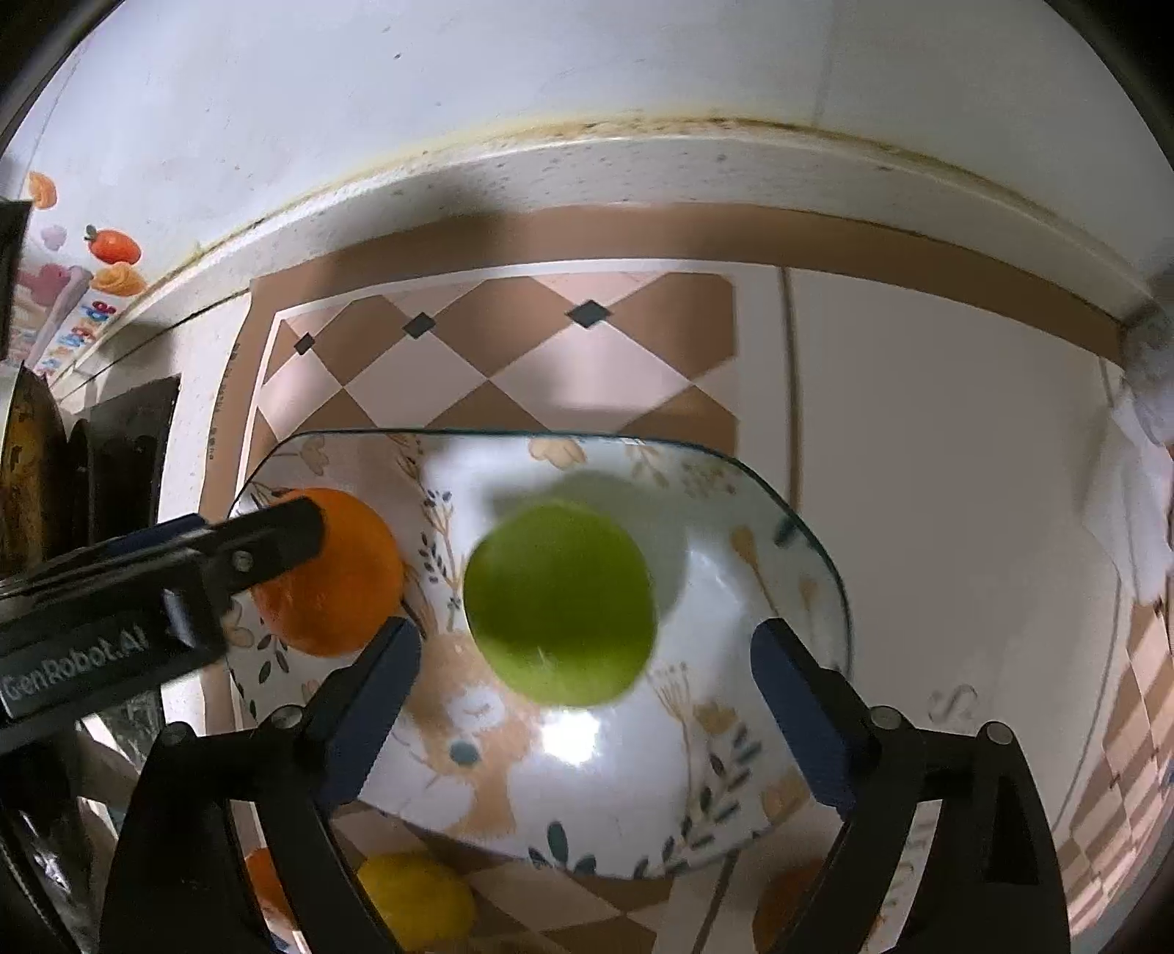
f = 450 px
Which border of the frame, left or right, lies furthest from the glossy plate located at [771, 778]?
Left
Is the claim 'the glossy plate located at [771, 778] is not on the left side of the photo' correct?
Yes
